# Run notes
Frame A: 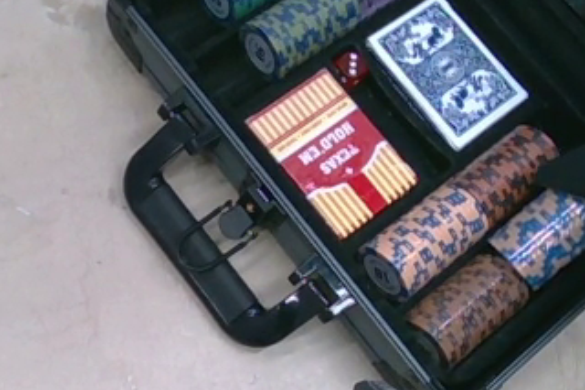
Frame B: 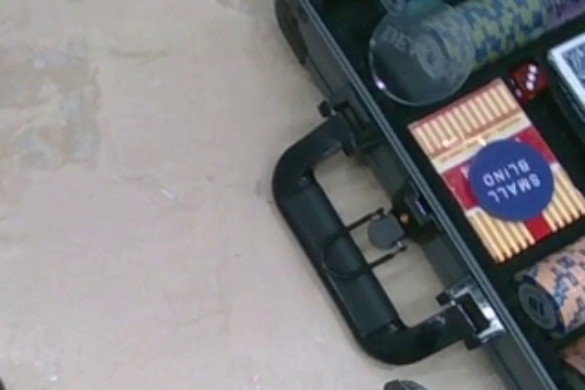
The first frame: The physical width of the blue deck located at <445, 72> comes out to 9.2 centimeters.
